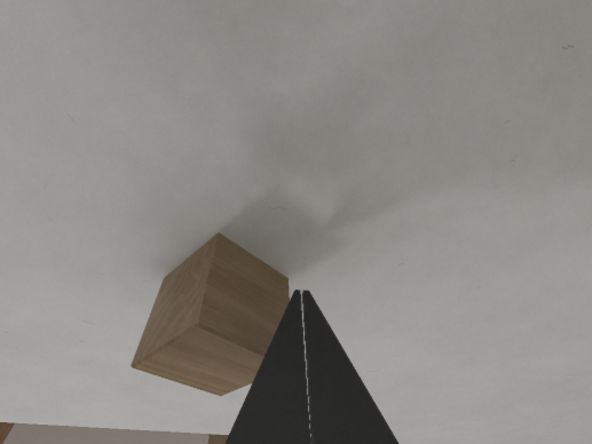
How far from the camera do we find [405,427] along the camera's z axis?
327mm

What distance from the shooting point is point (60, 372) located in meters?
0.20

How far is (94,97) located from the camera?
0.272 feet

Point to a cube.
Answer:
(213, 319)

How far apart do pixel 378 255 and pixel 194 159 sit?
9.4 cm

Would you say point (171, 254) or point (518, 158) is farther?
point (171, 254)

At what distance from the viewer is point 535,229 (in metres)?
0.13

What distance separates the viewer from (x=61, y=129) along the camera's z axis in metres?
0.09

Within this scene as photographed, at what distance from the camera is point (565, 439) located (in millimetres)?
384

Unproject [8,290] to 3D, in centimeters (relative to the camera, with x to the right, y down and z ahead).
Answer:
(-15.4, 3.6, 13.9)

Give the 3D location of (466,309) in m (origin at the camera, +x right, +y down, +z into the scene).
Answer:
(0.099, 0.051, 0.172)

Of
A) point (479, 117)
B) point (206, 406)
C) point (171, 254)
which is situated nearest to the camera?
point (479, 117)

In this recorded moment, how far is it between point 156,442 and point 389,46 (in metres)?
1.57

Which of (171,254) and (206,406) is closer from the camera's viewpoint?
(171,254)

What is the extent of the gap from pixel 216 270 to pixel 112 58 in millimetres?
75

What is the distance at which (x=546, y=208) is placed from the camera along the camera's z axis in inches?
4.91

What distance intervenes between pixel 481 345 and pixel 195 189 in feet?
0.70

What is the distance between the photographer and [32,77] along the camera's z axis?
78mm
